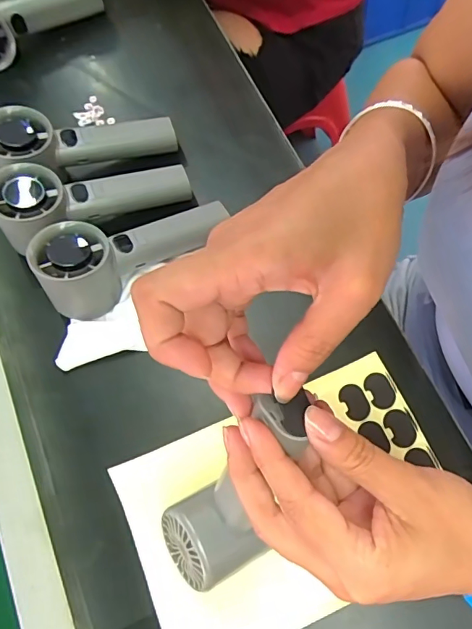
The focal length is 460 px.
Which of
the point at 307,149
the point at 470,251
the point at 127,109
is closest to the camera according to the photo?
the point at 470,251

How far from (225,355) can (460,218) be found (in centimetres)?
13.1

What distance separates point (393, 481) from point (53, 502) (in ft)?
0.861

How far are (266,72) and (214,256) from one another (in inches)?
24.31

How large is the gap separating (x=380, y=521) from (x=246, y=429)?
0.070 m

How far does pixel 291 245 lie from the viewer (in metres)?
0.170

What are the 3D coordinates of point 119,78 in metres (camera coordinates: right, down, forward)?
(-0.120, -0.248, 0.532)

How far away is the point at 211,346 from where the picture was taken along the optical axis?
7.83 inches

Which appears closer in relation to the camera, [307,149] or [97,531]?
[97,531]

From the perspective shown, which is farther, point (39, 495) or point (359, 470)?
point (39, 495)

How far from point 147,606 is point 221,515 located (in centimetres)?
10.6

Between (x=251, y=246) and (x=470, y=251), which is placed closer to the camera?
(x=251, y=246)

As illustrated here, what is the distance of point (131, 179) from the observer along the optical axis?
426 mm

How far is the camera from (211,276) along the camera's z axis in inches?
6.72

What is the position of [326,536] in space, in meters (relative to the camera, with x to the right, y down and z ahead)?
(0.037, 0.091, 0.180)

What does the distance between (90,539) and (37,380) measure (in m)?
0.130

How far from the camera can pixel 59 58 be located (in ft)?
1.783

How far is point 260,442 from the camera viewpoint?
198 mm

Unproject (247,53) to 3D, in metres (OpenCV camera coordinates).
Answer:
(0.021, -0.361, 0.683)

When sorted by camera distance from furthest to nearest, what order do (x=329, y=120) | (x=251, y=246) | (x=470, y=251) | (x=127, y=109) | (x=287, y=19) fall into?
(x=329, y=120) > (x=287, y=19) > (x=127, y=109) > (x=470, y=251) > (x=251, y=246)

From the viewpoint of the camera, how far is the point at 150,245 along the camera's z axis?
1.285ft

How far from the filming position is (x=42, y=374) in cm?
38.6

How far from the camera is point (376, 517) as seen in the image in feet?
0.621
